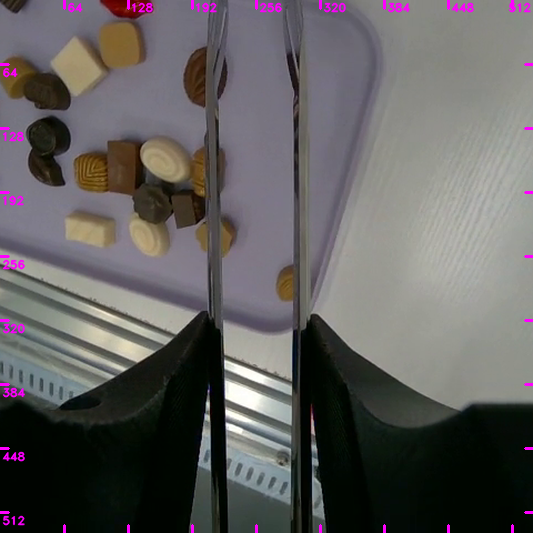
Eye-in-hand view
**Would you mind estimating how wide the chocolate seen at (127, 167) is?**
Approx. 0.024 m

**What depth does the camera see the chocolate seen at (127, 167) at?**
Approx. 0.297 m

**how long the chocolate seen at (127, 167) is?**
Approx. 0.036 m

